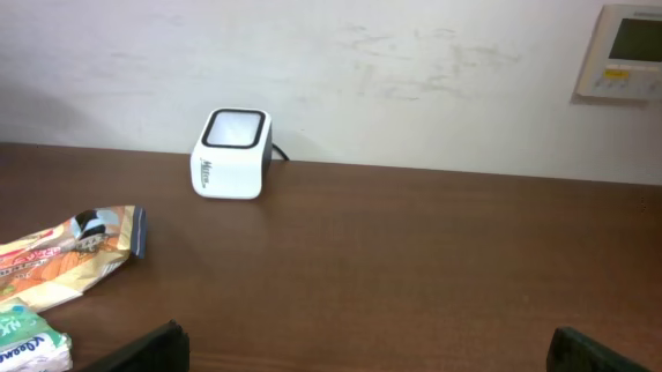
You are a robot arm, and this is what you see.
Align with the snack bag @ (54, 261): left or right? Left
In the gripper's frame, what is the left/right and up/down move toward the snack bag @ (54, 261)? Left by 0.274 m / down by 0.108 m
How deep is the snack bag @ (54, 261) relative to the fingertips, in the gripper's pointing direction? 0.202 m
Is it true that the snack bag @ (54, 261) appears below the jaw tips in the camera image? No
